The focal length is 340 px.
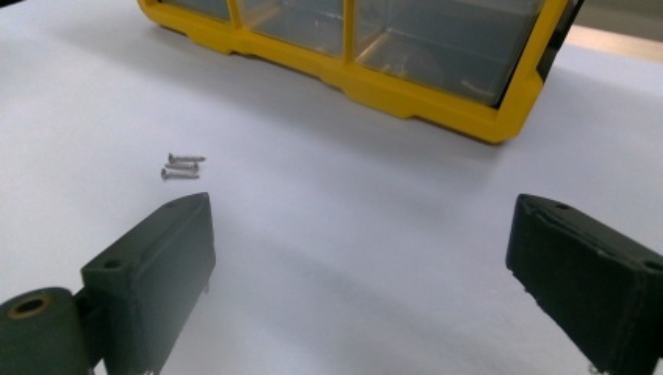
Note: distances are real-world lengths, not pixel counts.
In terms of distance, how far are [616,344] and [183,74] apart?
338mm

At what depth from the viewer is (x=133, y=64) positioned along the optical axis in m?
0.32

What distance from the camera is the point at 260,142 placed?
0.25 m

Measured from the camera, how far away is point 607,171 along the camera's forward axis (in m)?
0.22

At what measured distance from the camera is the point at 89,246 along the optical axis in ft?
0.63

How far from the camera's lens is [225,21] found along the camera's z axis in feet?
1.05

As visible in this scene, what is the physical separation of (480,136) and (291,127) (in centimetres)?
13.5

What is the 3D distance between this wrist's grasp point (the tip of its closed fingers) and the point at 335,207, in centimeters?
9.5

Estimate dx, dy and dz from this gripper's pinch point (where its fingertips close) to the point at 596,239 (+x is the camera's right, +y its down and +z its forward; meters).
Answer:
(0.047, 0.005, -0.042)

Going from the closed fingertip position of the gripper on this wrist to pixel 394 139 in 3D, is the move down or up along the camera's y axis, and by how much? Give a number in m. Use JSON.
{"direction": "up", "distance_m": 0.041}

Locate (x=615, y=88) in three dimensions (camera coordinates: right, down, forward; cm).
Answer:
(23.7, -8.2, 28.1)

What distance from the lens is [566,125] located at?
252mm

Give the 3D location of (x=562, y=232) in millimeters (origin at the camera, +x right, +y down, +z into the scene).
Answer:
(53, 10, 77)

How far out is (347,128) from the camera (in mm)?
254

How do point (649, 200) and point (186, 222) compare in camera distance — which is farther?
point (649, 200)

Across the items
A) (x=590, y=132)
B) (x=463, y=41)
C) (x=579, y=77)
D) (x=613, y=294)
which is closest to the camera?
(x=613, y=294)

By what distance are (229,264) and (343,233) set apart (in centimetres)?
6.5

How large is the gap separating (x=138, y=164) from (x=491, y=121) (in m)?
0.24

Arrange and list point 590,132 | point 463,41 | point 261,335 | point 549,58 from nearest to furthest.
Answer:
point 261,335 < point 549,58 < point 463,41 < point 590,132

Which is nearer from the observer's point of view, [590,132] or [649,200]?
[649,200]

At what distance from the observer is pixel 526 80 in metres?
0.20

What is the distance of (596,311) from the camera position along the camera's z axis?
0.226 feet

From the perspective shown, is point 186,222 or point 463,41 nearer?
point 186,222

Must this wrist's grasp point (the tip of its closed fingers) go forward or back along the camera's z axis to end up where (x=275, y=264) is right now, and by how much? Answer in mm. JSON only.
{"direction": "forward", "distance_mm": 70}

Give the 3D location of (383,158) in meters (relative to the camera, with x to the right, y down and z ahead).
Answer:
(0.036, -0.019, 0.233)

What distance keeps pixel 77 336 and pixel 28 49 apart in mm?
431

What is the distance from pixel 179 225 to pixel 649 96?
0.36 meters
